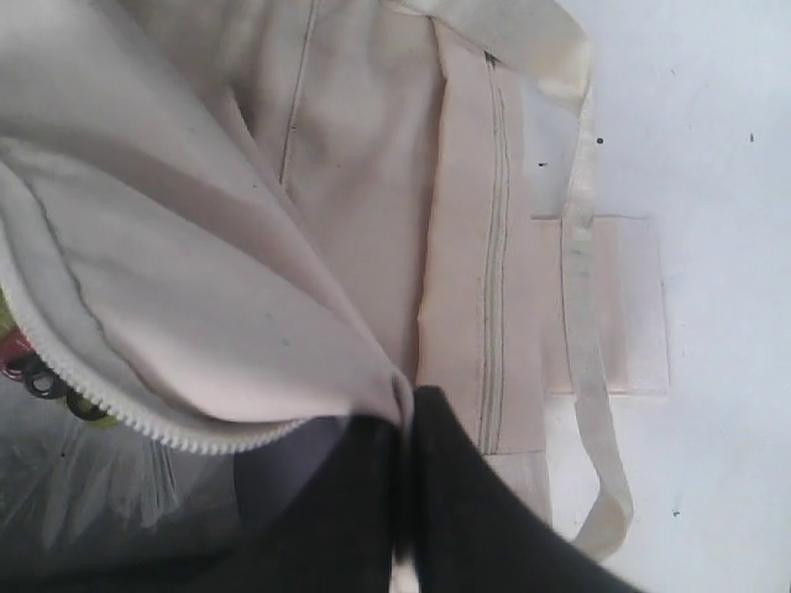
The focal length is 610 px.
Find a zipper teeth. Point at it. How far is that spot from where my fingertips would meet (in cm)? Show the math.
Where the fingertips would meet: at (402, 431), depth ≈ 12.0 cm
Zipper teeth: at (496, 250), depth ≈ 28.7 cm
Ahead = object depth - fingertip depth = 28.7 - 12.0 = 16.7 cm
Right of the fingertips ≈ 4.7 cm
Down from the fingertips ≈ -4.1 cm
Total distance = sqrt(ahead^2 + right^2 + down^2) = sqrt(16.7^2 + 4.7^2 + (-4.1)^2) = 17.8 cm
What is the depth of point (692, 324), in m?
0.363
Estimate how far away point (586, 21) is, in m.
0.396
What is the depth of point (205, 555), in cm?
25.3
